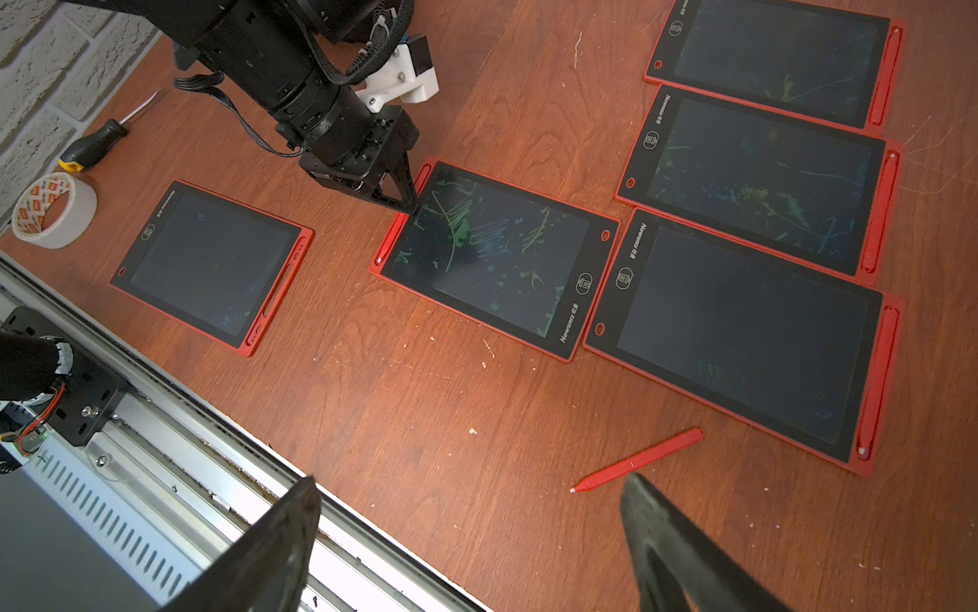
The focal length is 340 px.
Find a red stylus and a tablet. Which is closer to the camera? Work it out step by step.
Red stylus: pixel (690, 436), depth ≈ 27.8 cm
Tablet: pixel (500, 251), depth ≈ 34.2 cm
Compare the depths: 27.8 < 34.2
Answer: red stylus
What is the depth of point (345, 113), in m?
0.254
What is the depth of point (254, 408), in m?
0.334
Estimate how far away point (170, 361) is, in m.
0.359
